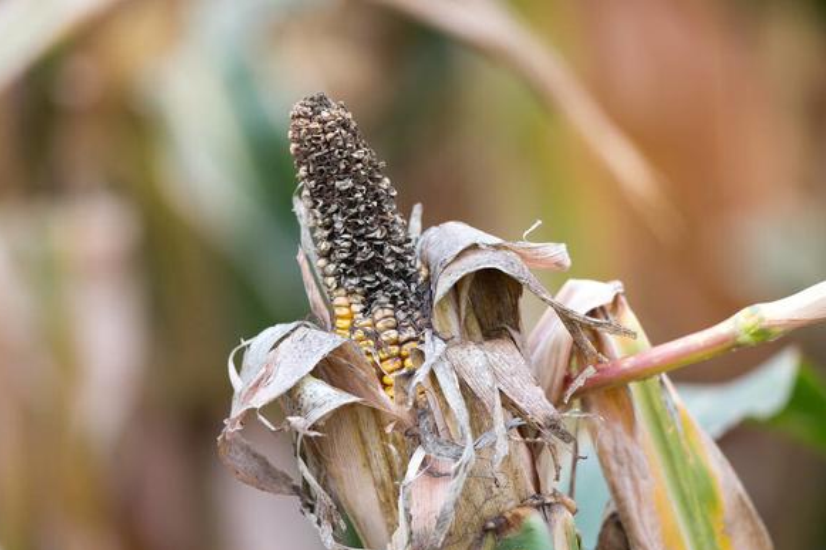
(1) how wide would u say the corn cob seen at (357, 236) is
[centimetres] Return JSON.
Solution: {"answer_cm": 3.6}
